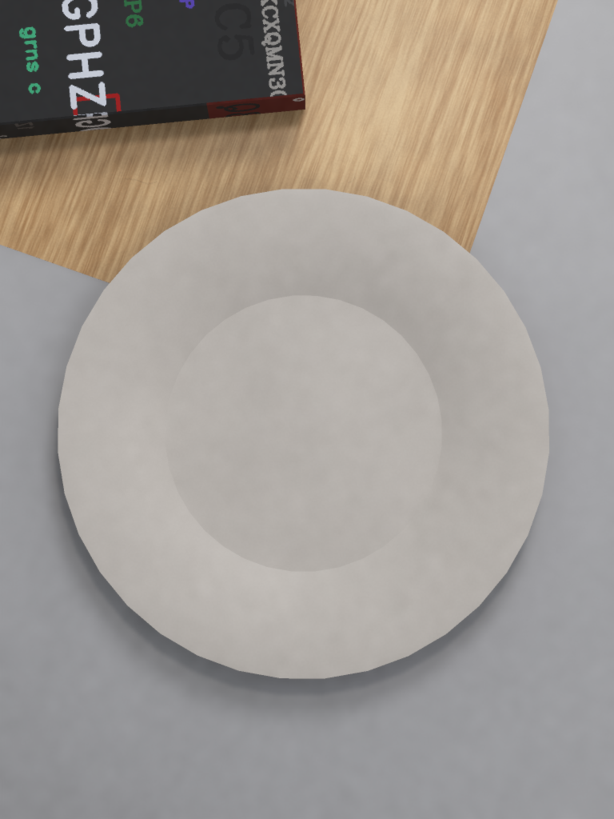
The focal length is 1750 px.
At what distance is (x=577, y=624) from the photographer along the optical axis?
0.745 metres

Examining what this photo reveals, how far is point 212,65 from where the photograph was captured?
74.4 centimetres

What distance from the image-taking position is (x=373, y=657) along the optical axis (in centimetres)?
72.9

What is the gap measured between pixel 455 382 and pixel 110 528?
159mm

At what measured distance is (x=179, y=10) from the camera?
0.746m

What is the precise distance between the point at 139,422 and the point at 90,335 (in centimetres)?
4.2

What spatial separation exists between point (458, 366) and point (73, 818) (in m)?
0.251

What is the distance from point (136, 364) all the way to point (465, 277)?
0.145 meters

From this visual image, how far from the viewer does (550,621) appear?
0.745 metres

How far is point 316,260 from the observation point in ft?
2.461

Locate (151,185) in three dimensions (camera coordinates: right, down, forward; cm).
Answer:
(-6.8, -9.8, 76.3)

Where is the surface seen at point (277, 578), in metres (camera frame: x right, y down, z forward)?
(-0.013, 0.072, 0.741)

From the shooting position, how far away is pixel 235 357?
0.752 metres

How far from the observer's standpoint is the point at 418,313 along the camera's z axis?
74.9cm
